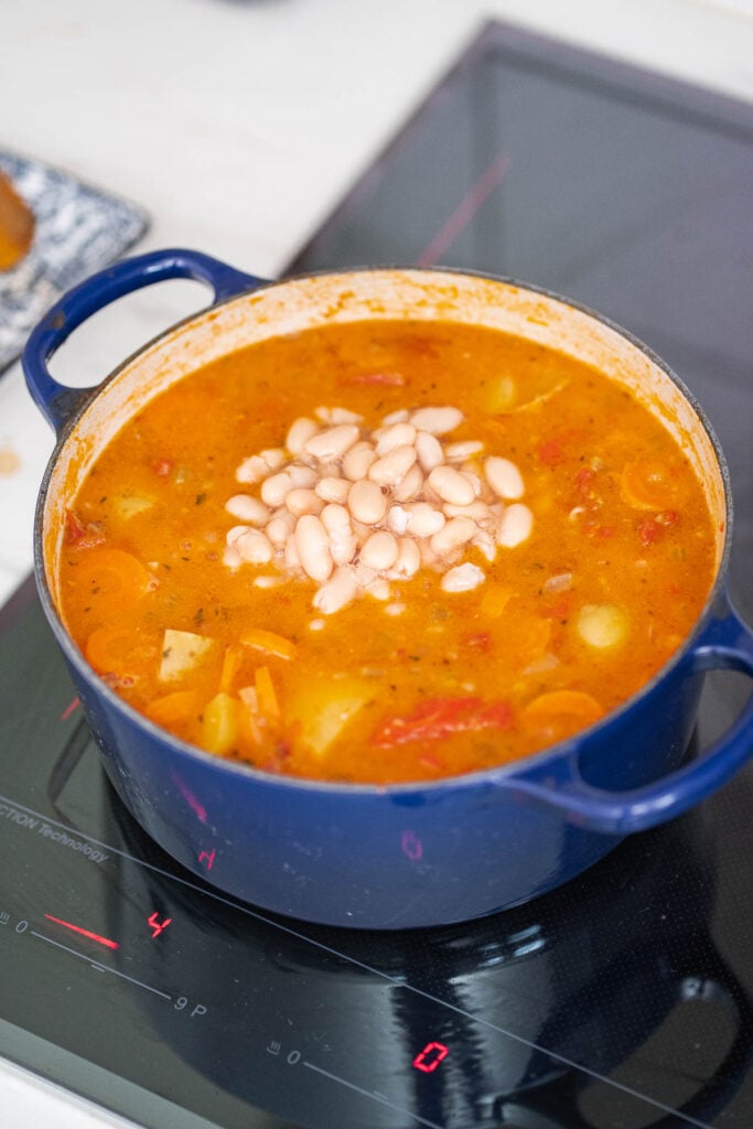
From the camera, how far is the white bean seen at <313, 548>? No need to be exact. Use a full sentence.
The white bean seen at <313, 548> lies at roughly 70 cm from the camera.

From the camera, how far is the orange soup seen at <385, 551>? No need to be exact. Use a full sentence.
The orange soup seen at <385, 551> lies at roughly 70 cm from the camera.

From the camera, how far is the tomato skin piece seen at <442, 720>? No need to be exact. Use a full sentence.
The tomato skin piece seen at <442, 720> lies at roughly 66 cm from the camera.

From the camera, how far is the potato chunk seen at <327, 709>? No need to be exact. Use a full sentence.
The potato chunk seen at <327, 709> lies at roughly 67 cm from the camera.

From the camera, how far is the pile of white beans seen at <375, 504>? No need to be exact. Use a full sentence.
The pile of white beans seen at <375, 504> lies at roughly 71 cm from the camera.

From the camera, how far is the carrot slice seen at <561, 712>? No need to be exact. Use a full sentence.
The carrot slice seen at <561, 712> lies at roughly 66 cm from the camera.

